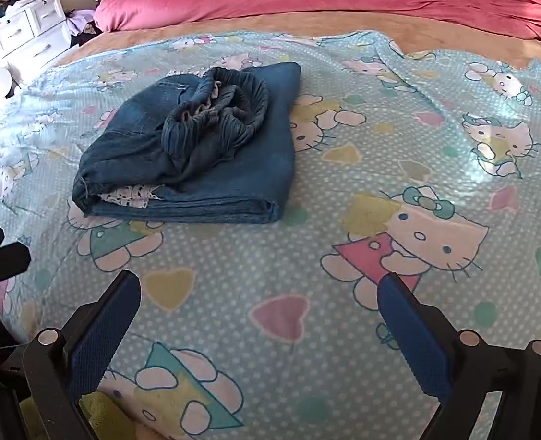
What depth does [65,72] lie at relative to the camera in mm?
559

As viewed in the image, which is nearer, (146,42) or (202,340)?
(202,340)

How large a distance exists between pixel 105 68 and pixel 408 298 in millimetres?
665

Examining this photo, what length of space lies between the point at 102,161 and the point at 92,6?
2514mm

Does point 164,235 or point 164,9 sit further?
point 164,9

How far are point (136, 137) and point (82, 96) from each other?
1.124ft

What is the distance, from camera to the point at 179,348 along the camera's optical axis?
0.156 m

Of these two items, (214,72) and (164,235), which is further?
(214,72)

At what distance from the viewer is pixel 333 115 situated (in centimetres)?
27.6

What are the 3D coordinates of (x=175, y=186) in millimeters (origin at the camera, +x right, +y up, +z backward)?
(-72, 25, -217)

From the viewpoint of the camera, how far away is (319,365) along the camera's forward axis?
0.455 feet

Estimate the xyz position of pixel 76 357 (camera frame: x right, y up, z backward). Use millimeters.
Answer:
(-52, -39, -61)

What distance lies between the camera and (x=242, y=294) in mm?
170

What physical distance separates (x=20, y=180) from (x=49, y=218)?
5.12 inches

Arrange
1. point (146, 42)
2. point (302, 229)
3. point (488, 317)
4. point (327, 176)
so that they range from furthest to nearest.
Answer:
point (146, 42) → point (327, 176) → point (302, 229) → point (488, 317)

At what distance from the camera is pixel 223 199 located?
0.661 feet

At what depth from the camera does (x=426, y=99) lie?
28.8 centimetres

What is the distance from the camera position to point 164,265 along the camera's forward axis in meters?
0.192

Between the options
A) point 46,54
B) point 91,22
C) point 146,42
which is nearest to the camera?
point 146,42

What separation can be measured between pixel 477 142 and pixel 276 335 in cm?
25.0

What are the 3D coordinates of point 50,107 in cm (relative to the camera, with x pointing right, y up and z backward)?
(-43.2, 21.1, -42.6)

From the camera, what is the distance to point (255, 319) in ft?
0.522

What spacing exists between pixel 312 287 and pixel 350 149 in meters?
0.131
